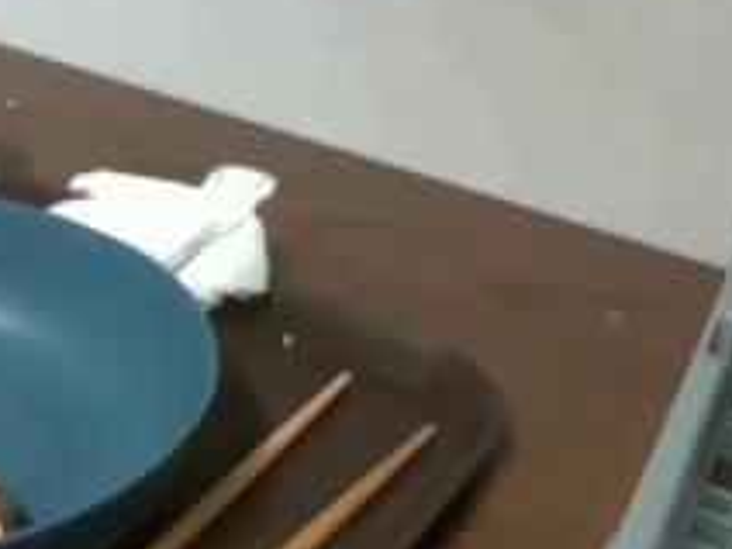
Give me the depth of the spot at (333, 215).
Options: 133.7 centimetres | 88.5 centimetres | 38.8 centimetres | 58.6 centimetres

58.6 centimetres

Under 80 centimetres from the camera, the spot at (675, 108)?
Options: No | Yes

Yes

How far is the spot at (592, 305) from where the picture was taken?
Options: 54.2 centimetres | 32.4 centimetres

54.2 centimetres

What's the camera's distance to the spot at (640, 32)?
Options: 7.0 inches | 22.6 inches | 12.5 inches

22.6 inches

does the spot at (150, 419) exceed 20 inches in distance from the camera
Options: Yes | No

No

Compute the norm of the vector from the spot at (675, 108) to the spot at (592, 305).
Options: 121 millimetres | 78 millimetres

121 millimetres

